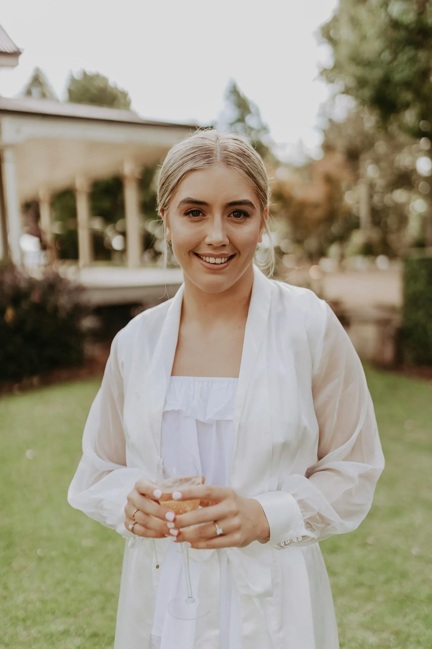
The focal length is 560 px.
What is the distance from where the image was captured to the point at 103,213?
2656 cm

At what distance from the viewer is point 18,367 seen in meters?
9.02

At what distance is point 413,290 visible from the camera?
32.6ft

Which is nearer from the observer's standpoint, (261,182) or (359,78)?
(261,182)

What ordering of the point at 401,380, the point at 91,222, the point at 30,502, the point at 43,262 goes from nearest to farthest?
the point at 30,502 < the point at 401,380 < the point at 43,262 < the point at 91,222

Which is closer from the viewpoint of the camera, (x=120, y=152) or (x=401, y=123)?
(x=401, y=123)

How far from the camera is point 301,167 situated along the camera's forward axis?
27422mm

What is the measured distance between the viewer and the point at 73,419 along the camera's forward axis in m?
7.20

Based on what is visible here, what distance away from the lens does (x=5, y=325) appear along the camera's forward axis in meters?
8.67

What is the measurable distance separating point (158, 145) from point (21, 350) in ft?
20.6

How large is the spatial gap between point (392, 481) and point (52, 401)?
15.8 feet

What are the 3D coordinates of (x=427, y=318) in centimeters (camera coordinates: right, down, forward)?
(368, -10, 969)

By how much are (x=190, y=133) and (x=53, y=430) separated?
5.71 meters

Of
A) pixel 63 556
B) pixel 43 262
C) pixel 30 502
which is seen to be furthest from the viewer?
pixel 43 262

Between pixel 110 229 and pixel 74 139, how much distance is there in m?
16.0

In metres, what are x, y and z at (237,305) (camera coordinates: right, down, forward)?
(0.07, -0.06, 1.83)

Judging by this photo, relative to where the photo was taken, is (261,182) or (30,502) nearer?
(261,182)

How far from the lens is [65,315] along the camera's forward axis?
934 centimetres

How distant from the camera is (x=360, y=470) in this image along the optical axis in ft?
5.36

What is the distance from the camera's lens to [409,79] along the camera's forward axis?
8.84 m

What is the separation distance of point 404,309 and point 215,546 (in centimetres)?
948

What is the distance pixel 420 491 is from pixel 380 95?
691 cm

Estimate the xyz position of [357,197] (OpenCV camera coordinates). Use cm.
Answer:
(864, -776, 3400)
